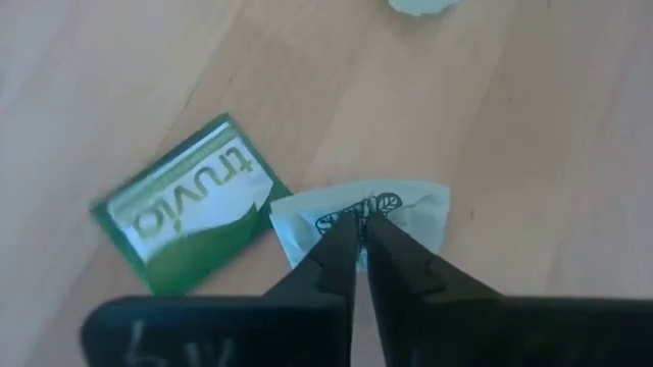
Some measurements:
If the small white packet near (411, 202) and the small green-white packet near (185, 215) were packed in a box in reverse order from how the photo shows them, which side would the small green-white packet near (185, 215) be on, left or right?
A: left
B: right
=> B
To push the small green-white packet near (185, 215) off the farther of the photo's left and right edges, which side of it do I poke, right or left?
A: right
B: left
=> B
